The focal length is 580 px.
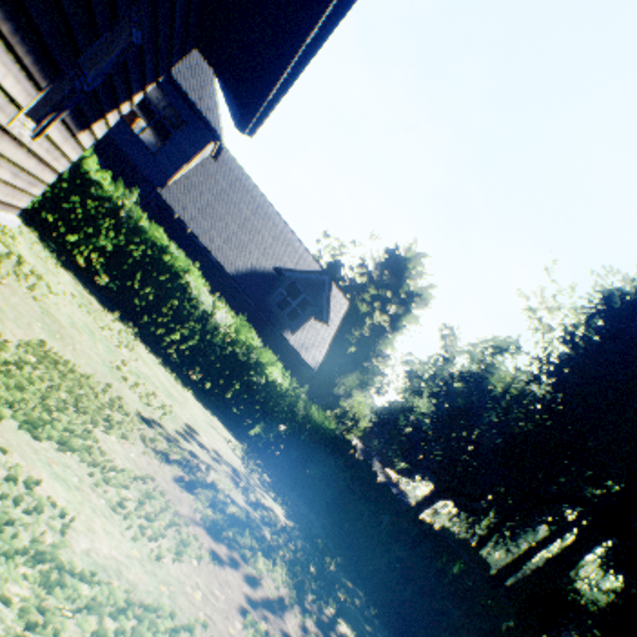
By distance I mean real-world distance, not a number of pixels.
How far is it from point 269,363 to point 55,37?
1304 centimetres

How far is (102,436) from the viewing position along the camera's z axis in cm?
687

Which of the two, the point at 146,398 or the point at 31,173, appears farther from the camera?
the point at 146,398

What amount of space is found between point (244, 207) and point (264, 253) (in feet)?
8.21

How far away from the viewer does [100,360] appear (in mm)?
10141

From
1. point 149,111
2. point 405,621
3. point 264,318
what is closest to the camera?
point 405,621

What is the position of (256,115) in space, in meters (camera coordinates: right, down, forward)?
(-0.84, -2.56, 8.14)

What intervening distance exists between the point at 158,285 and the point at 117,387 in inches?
281

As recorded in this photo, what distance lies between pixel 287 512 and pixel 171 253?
7838mm

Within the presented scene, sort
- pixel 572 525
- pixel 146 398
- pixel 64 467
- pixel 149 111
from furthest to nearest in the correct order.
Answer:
pixel 149 111, pixel 572 525, pixel 146 398, pixel 64 467

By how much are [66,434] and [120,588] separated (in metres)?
2.33

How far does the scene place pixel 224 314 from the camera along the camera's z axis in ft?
56.2

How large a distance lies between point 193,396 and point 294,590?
800 cm

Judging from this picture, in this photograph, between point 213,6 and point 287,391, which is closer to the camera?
point 213,6

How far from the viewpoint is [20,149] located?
20.6 feet

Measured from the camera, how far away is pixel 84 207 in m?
15.9

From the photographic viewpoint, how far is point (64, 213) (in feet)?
51.8

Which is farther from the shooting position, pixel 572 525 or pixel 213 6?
pixel 572 525

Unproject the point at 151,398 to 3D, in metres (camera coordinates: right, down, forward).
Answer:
(-3.25, 1.59, 10.96)

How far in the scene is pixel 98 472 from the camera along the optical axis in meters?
5.73

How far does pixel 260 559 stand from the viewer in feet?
25.7

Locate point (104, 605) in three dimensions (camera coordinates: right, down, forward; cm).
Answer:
(-152, 202, 373)

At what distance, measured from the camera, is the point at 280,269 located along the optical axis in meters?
27.0
